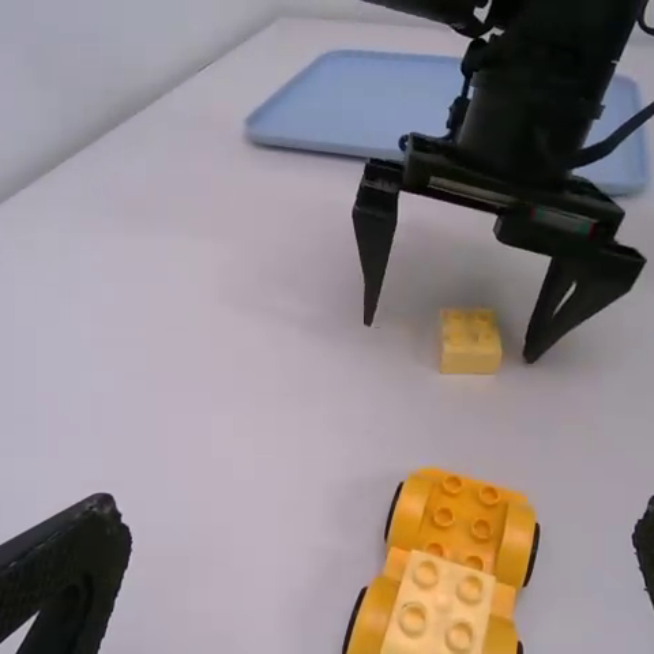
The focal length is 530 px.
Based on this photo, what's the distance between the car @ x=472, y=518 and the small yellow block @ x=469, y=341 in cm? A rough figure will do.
11 centimetres.
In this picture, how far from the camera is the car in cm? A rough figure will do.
22 centimetres.
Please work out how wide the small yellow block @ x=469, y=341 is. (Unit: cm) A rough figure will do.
3 centimetres.
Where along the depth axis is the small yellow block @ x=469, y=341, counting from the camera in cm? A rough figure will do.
30 centimetres.
